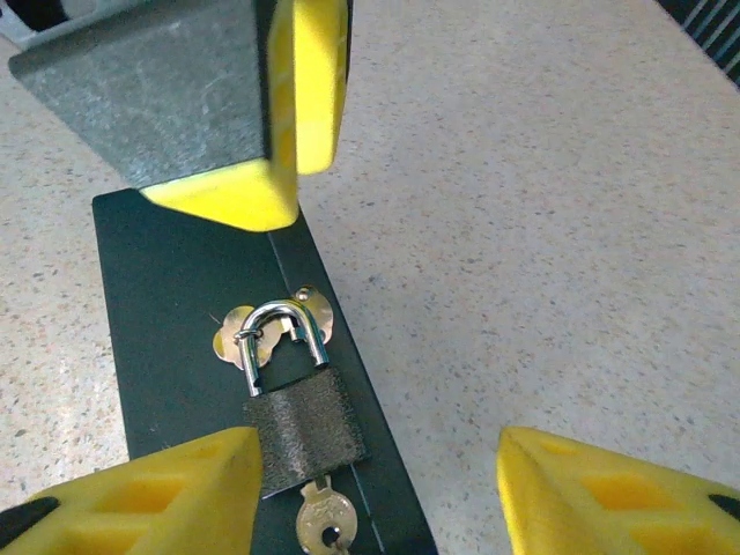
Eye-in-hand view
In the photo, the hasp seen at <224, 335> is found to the left of the gripper.
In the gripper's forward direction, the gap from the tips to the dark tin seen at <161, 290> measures 2.8 inches.
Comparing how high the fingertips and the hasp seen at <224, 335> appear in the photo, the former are lower.
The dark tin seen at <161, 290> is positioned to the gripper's left.
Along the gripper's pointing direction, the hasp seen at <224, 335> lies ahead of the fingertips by 2.3 inches.
